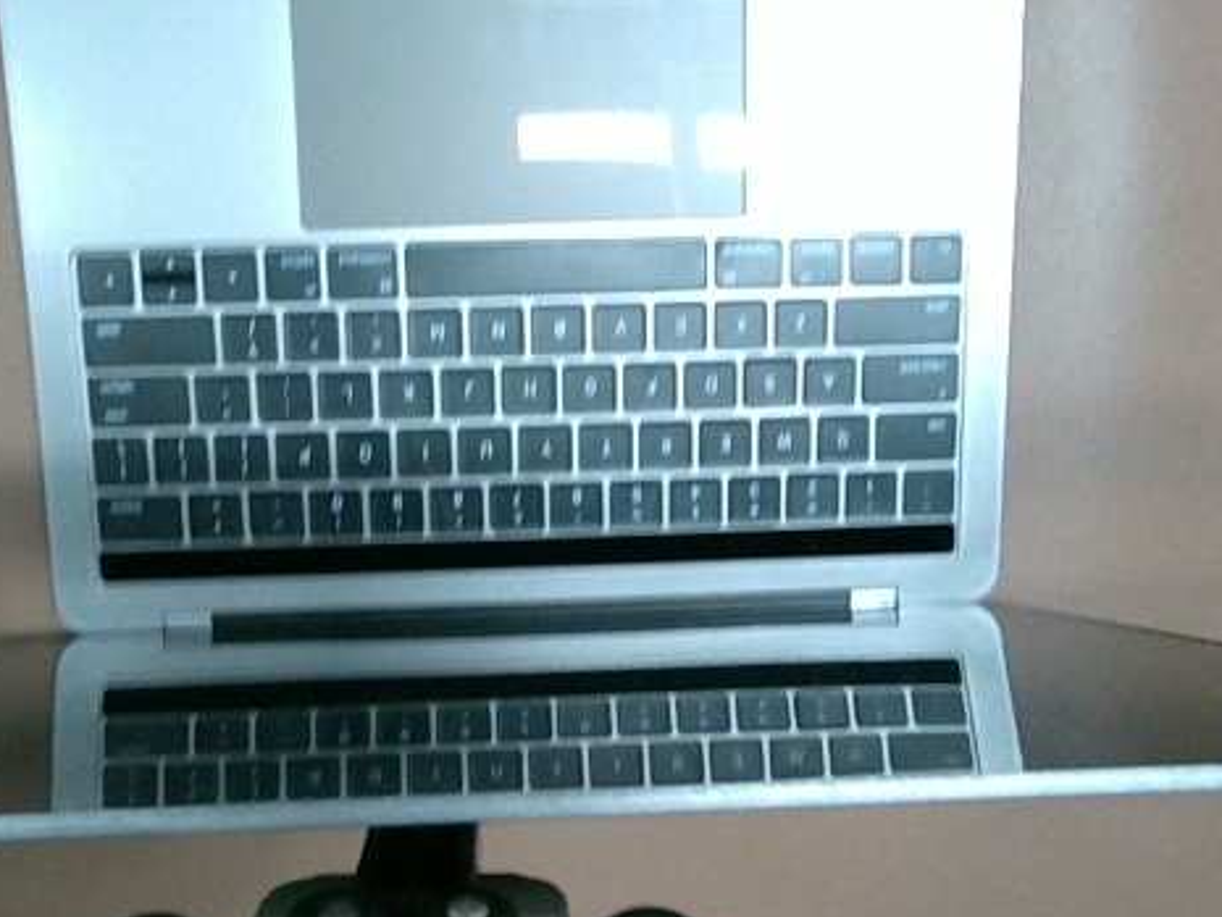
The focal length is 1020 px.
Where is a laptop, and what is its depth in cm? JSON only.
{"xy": [519, 295], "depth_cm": 31.2}
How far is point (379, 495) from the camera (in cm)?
31.9
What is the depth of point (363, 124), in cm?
30.4
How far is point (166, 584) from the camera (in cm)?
32.2
